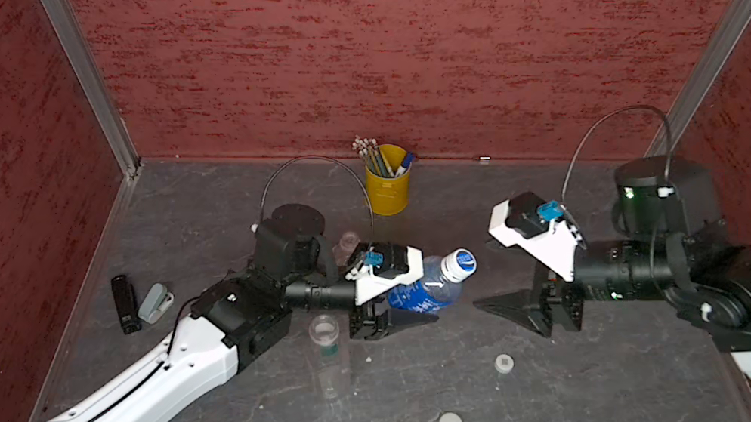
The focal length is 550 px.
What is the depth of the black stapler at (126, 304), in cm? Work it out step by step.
Opposite edges: (119, 274), (134, 333)
True size ≈ 11.2 cm
Size in the image = √((134 − 119)² + (333 − 274)²) = 61 px
Distance from the camera = focal length × true size ÷ size in the image = 550 × 11.2 ÷ 61 = 101.0 cm
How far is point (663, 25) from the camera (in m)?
1.010
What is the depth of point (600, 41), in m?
1.035
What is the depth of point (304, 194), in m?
1.177
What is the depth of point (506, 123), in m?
1.191
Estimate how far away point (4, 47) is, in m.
0.846
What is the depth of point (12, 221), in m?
0.876
